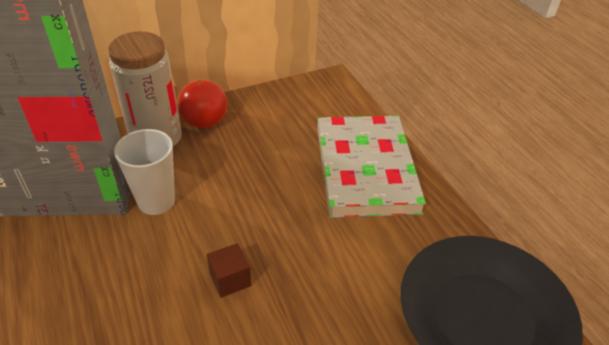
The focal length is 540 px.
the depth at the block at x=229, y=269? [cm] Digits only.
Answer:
57.8
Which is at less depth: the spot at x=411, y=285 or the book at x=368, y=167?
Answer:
spot at x=411, y=285
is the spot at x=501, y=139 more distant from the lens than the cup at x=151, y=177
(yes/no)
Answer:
Yes
